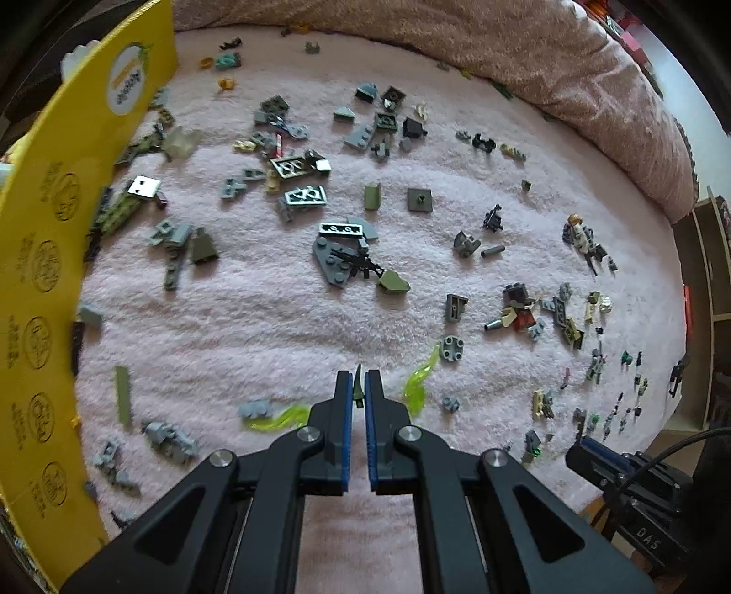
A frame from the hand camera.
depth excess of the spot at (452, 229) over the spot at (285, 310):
30 millimetres
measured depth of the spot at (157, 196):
117 millimetres
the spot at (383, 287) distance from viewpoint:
144 millimetres
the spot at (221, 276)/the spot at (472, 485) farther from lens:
the spot at (221, 276)
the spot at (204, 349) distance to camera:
118 millimetres
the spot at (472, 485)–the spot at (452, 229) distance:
140 millimetres
